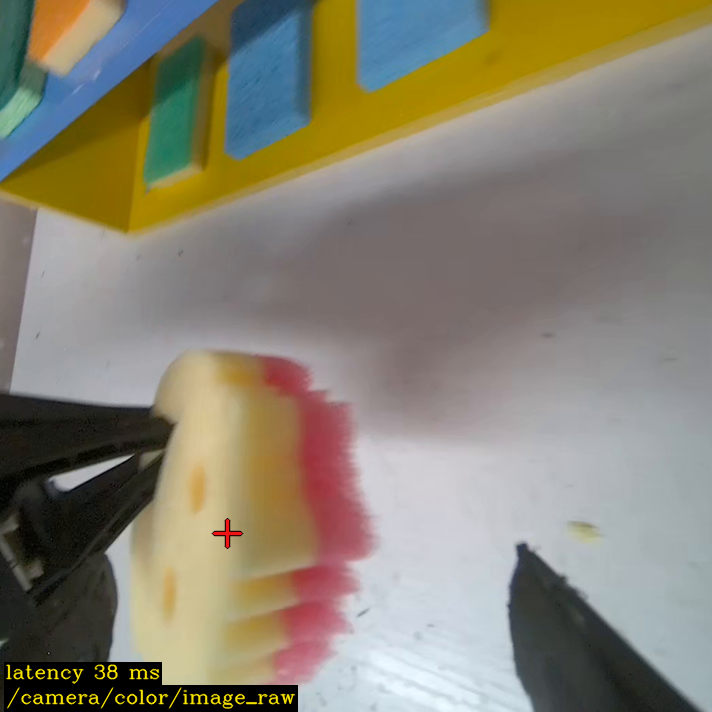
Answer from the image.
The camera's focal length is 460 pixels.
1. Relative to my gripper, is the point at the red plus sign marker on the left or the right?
left
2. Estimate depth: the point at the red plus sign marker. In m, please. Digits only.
0.112
